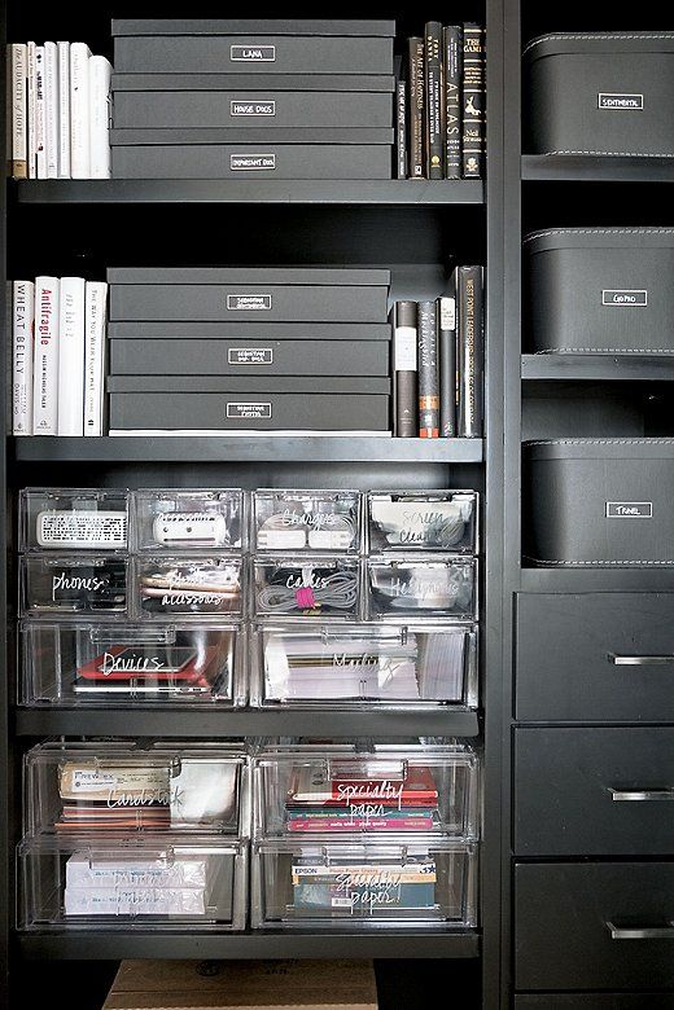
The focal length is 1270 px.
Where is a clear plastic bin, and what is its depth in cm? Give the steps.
Location: (130, 663)
Edge pixels: (23, 663), (241, 663)
Size in pixels = 241 - 23 = 218 px
True size ≈ 34.0 cm
Distance from the camera = focal length · true size / size in pixels = 1270 · 34.0 / 218 = 198.1 cm
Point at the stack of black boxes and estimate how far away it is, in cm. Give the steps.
Location: (248, 350)
Edge pixels: (110, 350), (388, 350)
Size in pixels = 388 - 110 = 278 px
True size ≈ 43.0 cm
Distance from the camera = focal length · true size / size in pixels = 1270 · 43.0 / 278 = 196.4 cm
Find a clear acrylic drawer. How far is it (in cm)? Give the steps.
Location: (131, 883)
Edge pixels: (20, 883), (245, 883)
Size in pixels = 245 - 20 = 225 px
True size ≈ 35.2 cm
Distance from the camera = focal length · true size / size in pixels = 1270 · 35.2 / 225 = 198.7 cm
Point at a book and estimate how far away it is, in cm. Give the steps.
Location: (469, 350)
Edge pixels: (469, 267), (471, 438)
Size in pixels = √((471 - 469)² + (438 - 267)²) = 171 px
True size ≈ 26.3 cm
Distance from the camera = focal length · true size / size in pixels = 1270 · 26.3 / 171 = 195.3 cm
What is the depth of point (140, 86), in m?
1.937
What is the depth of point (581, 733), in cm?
190.6
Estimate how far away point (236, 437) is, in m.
1.940
